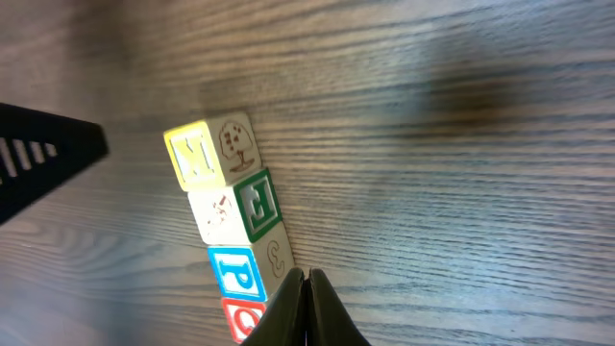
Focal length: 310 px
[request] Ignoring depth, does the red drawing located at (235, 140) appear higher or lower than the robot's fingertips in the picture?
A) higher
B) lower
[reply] A)
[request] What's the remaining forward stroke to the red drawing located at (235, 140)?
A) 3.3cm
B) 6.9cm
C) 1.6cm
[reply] B)
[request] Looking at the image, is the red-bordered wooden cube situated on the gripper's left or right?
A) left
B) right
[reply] A)
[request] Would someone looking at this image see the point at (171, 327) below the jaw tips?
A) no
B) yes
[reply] B)
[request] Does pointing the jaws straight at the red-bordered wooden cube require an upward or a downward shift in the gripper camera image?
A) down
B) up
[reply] A)
